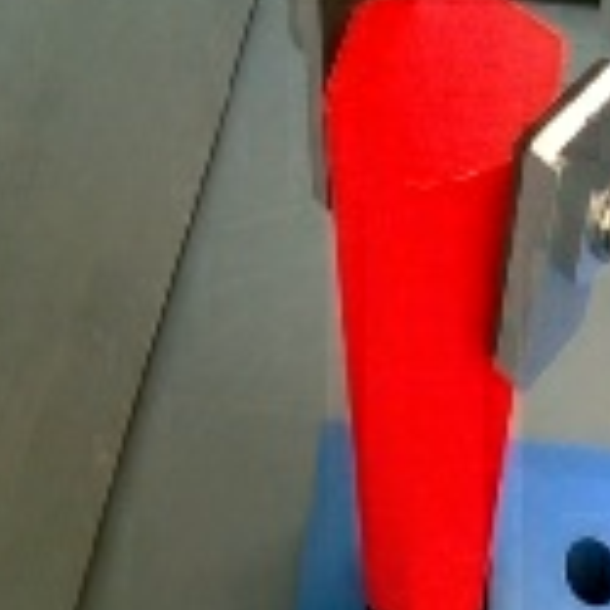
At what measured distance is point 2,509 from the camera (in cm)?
28.3

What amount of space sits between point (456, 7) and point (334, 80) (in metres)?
0.03

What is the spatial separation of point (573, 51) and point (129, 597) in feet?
1.12

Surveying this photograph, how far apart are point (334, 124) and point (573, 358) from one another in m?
0.25

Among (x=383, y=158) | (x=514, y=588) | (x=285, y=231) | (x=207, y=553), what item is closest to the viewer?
(x=383, y=158)

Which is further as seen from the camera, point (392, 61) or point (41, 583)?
point (41, 583)

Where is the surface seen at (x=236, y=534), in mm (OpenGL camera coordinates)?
(-27, -70, -310)

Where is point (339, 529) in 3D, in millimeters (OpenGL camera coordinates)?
(12, -57, -254)

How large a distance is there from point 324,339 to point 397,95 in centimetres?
23.2

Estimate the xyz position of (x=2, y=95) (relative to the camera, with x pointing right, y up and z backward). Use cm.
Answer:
(-12.2, 6.3, -33.3)

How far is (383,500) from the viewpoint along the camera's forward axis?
177 mm

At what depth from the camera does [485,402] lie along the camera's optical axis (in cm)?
15.2

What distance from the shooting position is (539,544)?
0.24 meters

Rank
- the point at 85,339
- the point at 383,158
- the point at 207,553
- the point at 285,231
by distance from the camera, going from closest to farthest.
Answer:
the point at 383,158
the point at 207,553
the point at 85,339
the point at 285,231

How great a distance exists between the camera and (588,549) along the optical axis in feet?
0.80

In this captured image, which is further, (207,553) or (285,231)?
(285,231)

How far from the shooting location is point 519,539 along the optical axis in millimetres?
244

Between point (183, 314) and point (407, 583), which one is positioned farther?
point (183, 314)

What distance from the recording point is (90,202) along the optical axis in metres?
0.35

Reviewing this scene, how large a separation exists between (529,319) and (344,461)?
14.8 centimetres

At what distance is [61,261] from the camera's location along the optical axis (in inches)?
13.06

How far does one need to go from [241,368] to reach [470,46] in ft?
0.77

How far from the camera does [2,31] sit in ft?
1.12
